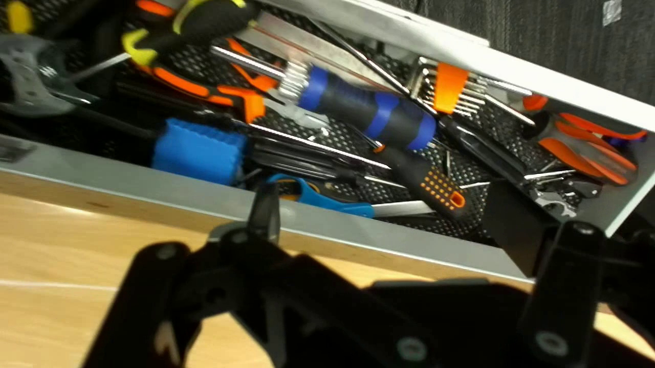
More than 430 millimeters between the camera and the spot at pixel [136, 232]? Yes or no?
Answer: no
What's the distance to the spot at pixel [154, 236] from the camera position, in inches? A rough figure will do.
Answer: I'd estimate 9 inches.
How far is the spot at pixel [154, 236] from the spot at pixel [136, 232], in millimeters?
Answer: It comes to 10 millimeters.
